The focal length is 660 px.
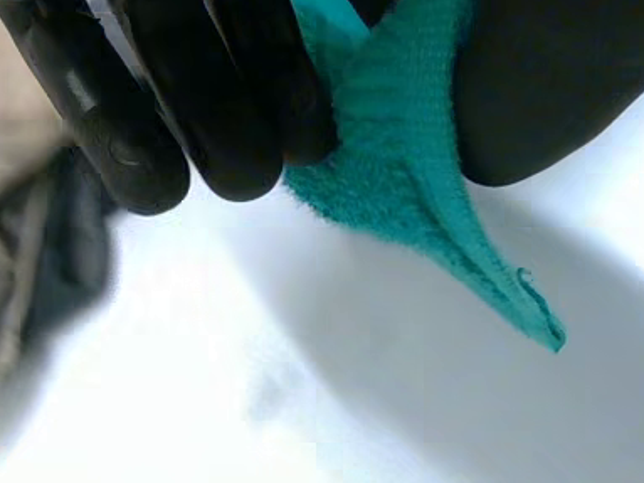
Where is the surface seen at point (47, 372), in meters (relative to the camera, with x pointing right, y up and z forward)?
(-0.130, -0.062, 0.315)

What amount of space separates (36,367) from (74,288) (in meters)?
0.045

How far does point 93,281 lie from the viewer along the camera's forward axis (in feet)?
1.039

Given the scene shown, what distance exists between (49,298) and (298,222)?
124mm

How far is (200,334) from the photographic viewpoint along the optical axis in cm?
28.8

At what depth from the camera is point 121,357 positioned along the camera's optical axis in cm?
30.1

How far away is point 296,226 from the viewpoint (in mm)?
283

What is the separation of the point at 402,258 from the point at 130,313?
0.133 m

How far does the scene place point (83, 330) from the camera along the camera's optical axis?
1.030ft

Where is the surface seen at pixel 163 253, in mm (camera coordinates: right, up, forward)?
(-74, -5, 311)

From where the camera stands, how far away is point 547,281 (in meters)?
0.227

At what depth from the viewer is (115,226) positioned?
1.086ft

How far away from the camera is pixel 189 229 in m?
0.309

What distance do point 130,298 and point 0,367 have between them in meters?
0.067

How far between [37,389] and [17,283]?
52 mm

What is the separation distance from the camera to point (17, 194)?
317mm

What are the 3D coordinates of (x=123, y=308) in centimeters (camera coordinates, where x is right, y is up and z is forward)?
(-9.3, -3.1, 31.0)
